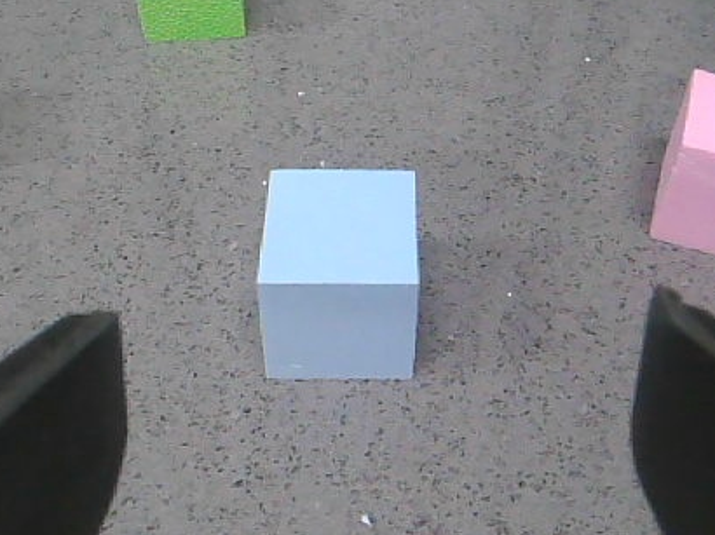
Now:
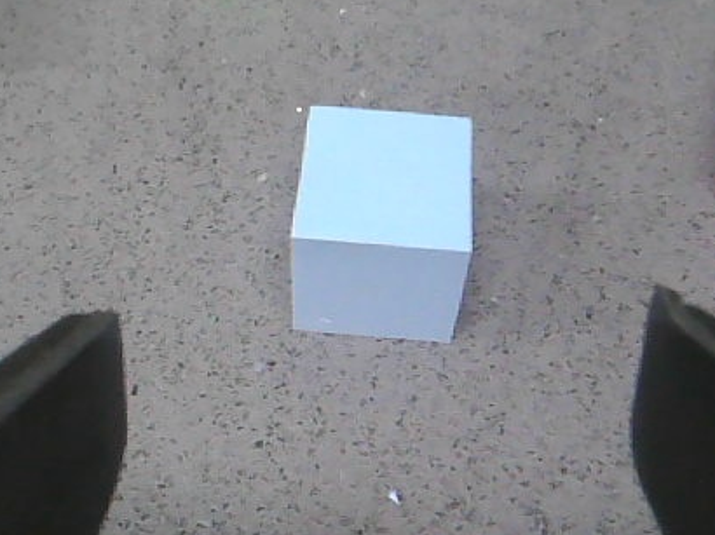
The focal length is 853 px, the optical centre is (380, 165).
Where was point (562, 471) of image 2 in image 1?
[519, 484]
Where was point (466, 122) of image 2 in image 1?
[411, 174]
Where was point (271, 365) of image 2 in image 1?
[247, 411]
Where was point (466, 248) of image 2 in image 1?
[414, 280]
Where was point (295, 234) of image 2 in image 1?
[259, 281]
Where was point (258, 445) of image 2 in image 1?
[239, 484]
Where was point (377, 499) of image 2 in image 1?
[350, 523]
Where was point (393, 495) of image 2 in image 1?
[365, 519]
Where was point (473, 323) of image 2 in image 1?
[432, 360]
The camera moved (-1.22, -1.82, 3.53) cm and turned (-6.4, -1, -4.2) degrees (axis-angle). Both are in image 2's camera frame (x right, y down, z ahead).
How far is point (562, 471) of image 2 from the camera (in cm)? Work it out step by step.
Same point in image 1: (519, 484)
Lens distortion: small
With the camera's turn undone = (519, 484) rotated by (6.4, 1, 4.2) degrees = (510, 390)
Parallax in y = 390 − 471 = -81 px
Pixels from centre = 390 − 165 = 225 px
Depth = (focal length × move down − pixels from centre × move ahead) ÷ parallax = (853 × (-1.82) − 225 × 3.53) ÷ (-81) = (-1552.46 − 794.25) ÷ (-81) = -2346.71 ÷ (-81) = 29.0 cm
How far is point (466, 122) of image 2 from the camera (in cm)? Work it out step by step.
Same point in image 1: (411, 174)
Lens distortion: small
With the camera's turn undone = (411, 174) rotated by (6.4, 1, 4.2) degrees = (429, 81)
Parallax in y = 81 − 122 = -41 px
Pixels from centre = 81 − 165 = -84 px
Depth = (focal length × move down − pixels from centre × move ahead) ÷ parallax = (853 × (-1.82) − (-84) × 3.53) ÷ (-41) = (-1552.46 − (-296.52)) ÷ (-41) = -1255.94 ÷ (-41) = 30.6 cm
